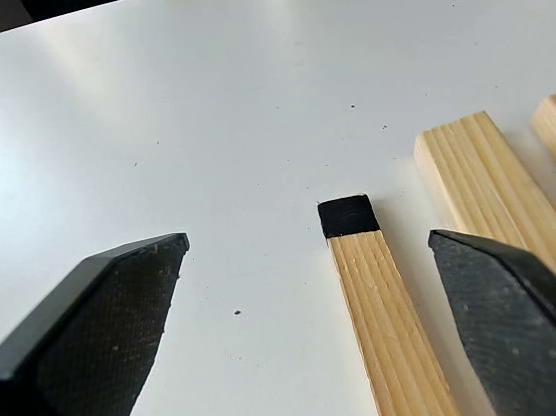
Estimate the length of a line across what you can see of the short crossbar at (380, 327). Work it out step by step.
Real size: about 2.5 cm
Edges: (356, 337), (416, 313)
Apparent size = sqrt((416 - 356)^2 + (337 - 313)^2) = 65 px
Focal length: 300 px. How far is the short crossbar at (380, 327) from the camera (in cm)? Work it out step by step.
Depth = focal length * real size / apparent size = 300 * 2.5 / 65 = 11.5 cm
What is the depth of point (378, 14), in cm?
27.0
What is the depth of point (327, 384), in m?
0.111
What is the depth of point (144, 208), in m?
0.178
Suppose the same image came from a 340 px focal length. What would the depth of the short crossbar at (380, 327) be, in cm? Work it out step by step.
Depth = focal length * real size / apparent size = 340 * 2.5 / 65 = 13.1 cm
